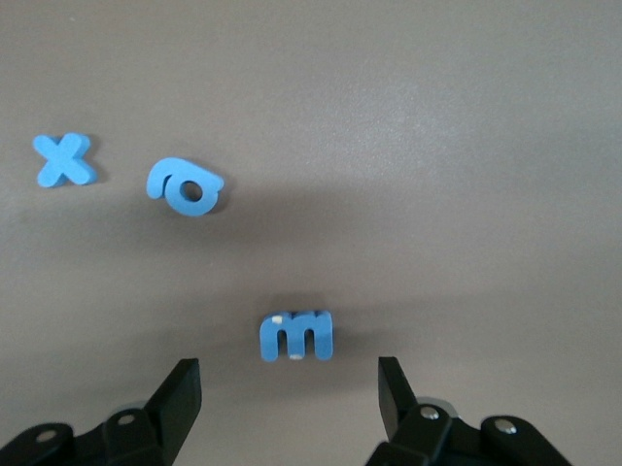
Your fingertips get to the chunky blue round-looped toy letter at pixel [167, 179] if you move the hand six centimetres to the left, eight centimetres up and three centimetres forward.
